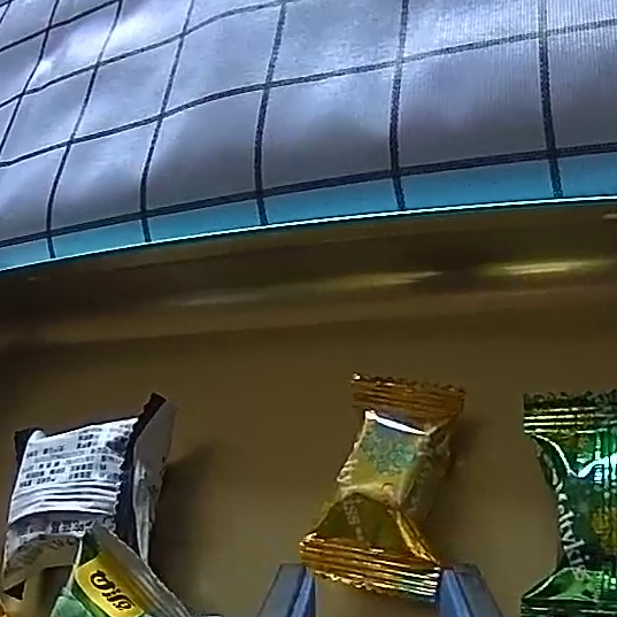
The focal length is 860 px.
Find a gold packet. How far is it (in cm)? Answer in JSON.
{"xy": [367, 541], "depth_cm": 20.0}
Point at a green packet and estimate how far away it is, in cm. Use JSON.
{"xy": [596, 442], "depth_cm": 18.8}
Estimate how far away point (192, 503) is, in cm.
23.0
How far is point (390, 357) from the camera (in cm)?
22.1
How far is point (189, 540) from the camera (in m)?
0.226
